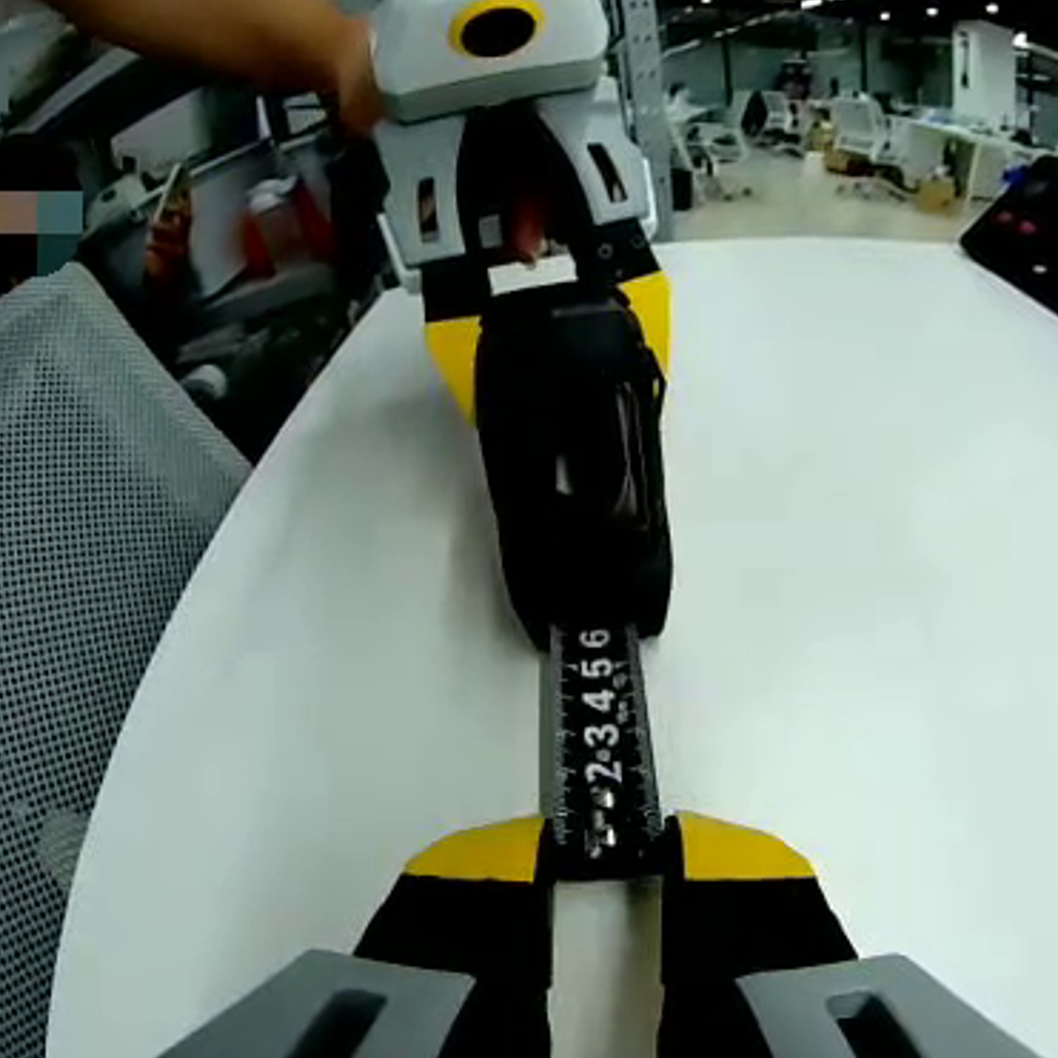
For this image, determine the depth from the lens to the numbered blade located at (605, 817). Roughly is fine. About 11cm.
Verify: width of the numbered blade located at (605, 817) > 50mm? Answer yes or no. no
